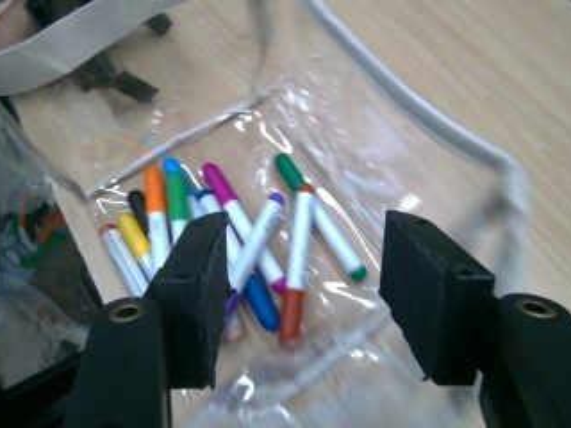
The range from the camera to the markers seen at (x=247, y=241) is 315 millimeters.
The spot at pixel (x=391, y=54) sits 427 millimeters from the camera.
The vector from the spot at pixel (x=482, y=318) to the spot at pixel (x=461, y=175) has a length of 326 millimeters.
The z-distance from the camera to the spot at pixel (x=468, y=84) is 411 millimeters.
